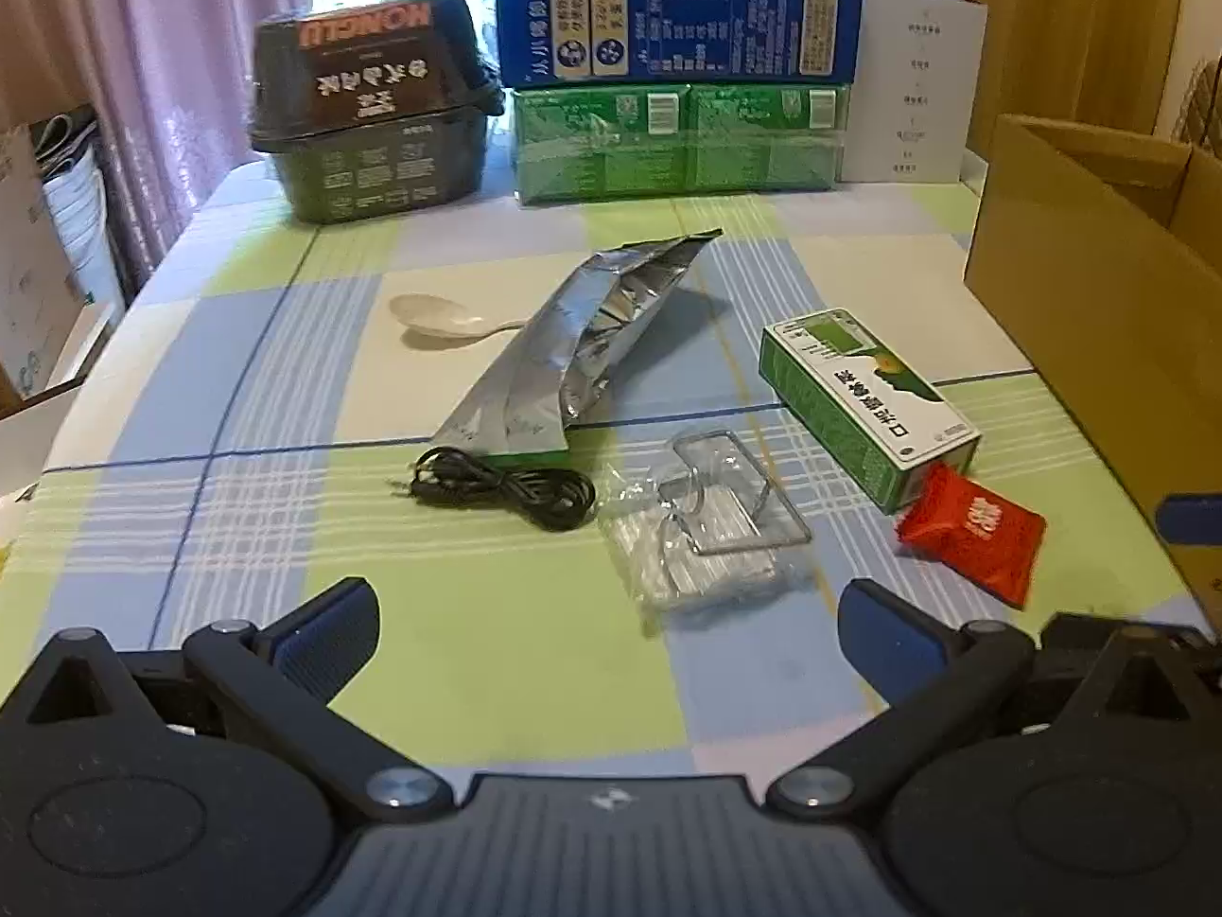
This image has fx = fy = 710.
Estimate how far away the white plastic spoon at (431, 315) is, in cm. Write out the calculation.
True span ≈ 6.6 cm
Edge pixels: (389, 304), (496, 333)
Span in the image = √((496 - 389)² + (333 - 304)²) = 111 px
Depth = focal length · true span / span in the image = 710 · 6.6 / 111 = 42.2 cm
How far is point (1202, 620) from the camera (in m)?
0.237
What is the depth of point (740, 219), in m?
0.522
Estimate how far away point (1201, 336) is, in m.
0.235
